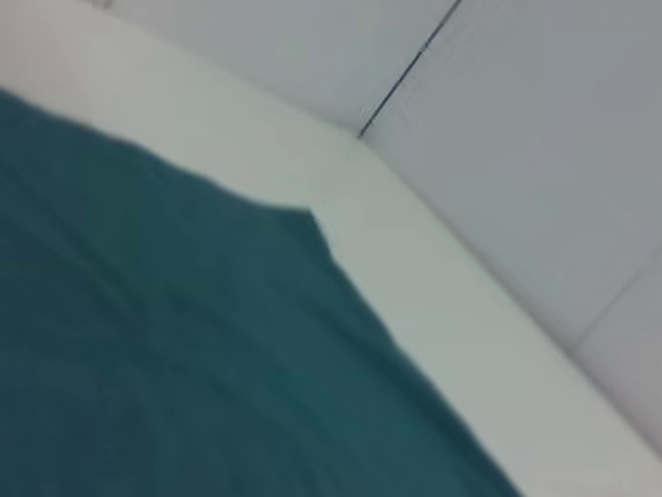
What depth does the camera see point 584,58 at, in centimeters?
111

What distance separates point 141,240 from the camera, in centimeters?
60

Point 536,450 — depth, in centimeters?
75

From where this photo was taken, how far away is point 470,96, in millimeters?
1192

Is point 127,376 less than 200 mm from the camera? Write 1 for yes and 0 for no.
0

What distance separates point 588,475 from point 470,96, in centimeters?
53

